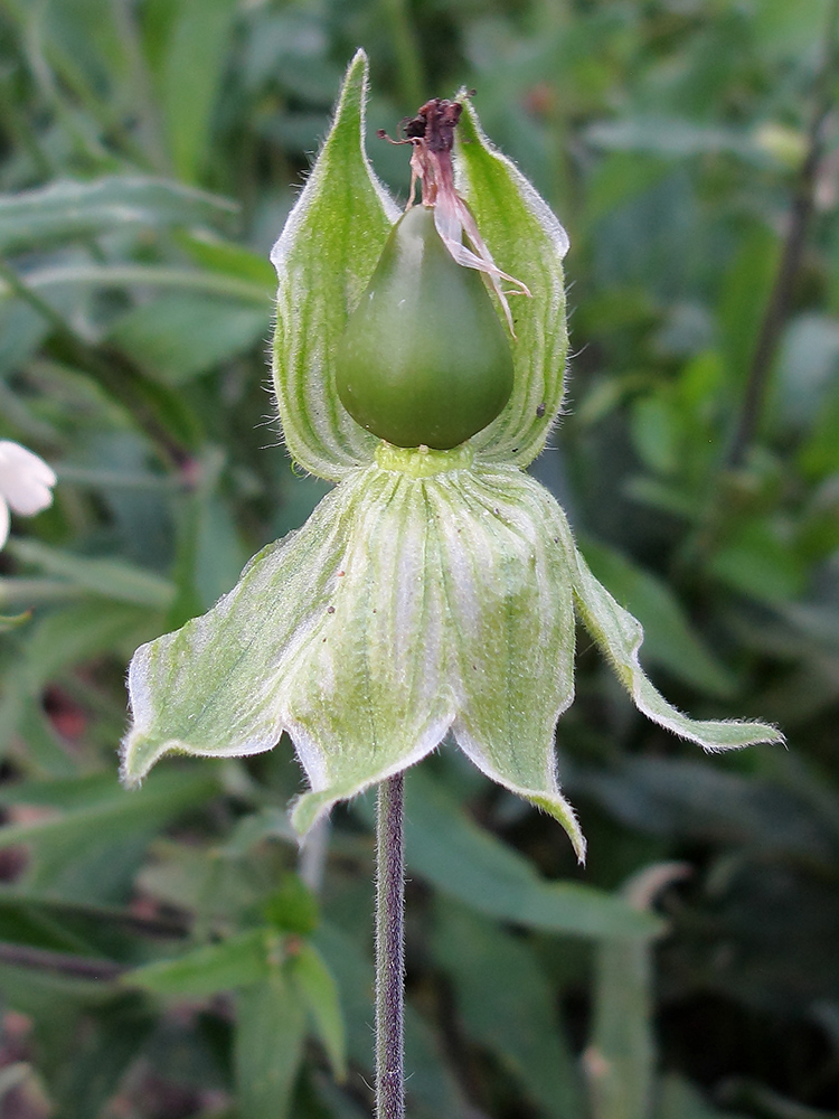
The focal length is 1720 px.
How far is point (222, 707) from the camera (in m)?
0.11
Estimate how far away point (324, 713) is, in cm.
10.8
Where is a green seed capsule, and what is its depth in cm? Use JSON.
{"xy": [423, 345], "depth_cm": 10.7}
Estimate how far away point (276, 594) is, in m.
0.11
